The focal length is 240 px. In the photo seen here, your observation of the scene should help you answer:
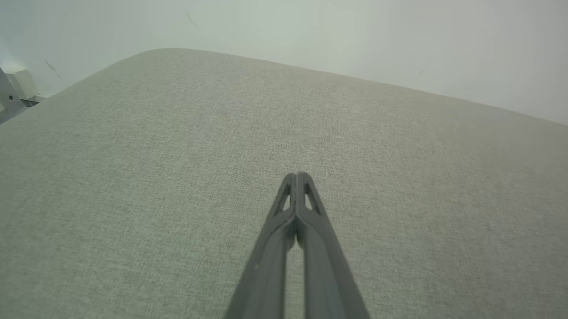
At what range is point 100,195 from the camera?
7.03 inches

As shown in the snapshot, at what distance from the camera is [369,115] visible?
296mm

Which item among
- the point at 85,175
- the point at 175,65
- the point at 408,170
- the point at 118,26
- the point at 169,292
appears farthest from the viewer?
the point at 118,26

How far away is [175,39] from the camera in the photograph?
0.61m

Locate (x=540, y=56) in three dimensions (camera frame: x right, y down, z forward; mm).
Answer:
(622, -254, 514)

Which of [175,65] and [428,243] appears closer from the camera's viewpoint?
[428,243]

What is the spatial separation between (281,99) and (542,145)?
0.38 metres

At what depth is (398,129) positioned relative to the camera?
0.909ft

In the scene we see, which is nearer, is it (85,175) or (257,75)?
(85,175)

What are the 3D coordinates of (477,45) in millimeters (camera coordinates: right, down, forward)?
(460, -272, 528)

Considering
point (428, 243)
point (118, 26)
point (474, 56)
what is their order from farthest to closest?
point (118, 26) → point (474, 56) → point (428, 243)

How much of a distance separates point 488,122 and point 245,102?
1.196 feet

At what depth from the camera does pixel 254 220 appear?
0.569 feet

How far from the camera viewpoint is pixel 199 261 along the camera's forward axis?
15.1 cm

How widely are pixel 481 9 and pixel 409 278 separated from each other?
25.16 inches

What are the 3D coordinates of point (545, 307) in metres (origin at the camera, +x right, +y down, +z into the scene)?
(0.195, 0.110, 0.145)

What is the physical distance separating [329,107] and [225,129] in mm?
135

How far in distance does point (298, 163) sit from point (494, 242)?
17.9cm

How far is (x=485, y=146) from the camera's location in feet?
0.91

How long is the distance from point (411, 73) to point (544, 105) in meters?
0.39

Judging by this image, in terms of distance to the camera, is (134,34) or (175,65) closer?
(175,65)

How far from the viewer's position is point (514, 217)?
19.5 centimetres

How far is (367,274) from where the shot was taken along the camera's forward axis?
0.15 meters
